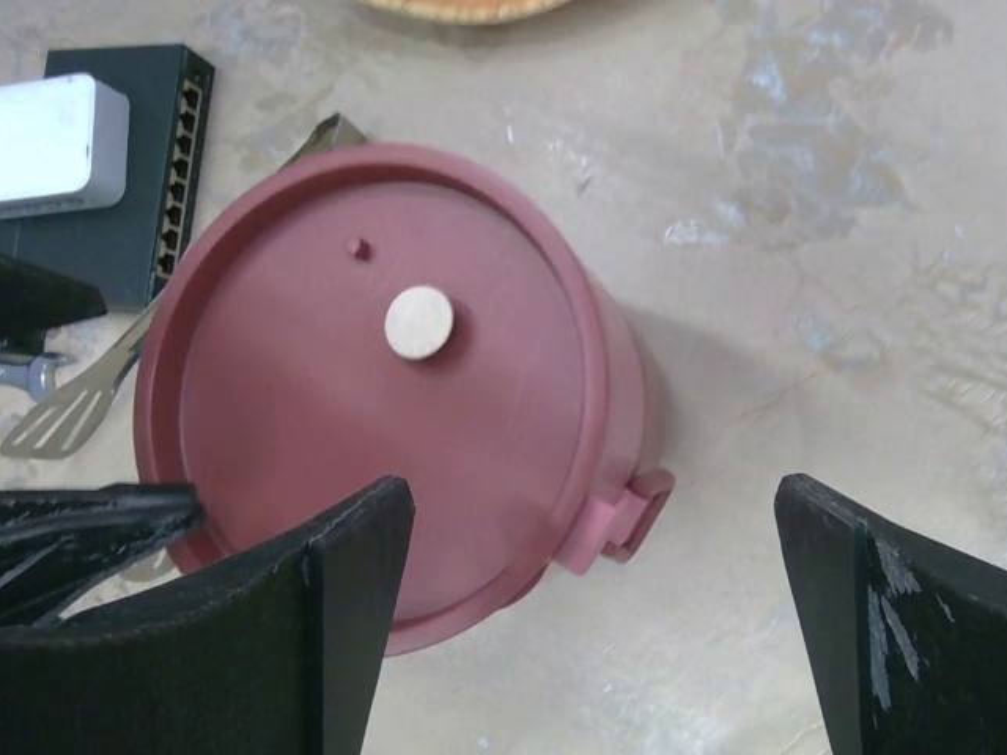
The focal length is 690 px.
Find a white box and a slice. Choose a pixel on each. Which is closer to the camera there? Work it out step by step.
White box: at (36, 140), depth ≈ 38.9 cm
Slice: at (420, 323), depth ≈ 19.5 cm
Comparison: 19.5 < 38.9
Closer: slice
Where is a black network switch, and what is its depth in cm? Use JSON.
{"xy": [136, 194], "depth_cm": 40.6}
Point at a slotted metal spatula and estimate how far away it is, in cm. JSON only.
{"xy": [63, 412], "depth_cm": 41.2}
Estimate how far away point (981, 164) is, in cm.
33.7
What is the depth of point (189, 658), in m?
0.069
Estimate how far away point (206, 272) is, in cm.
21.0
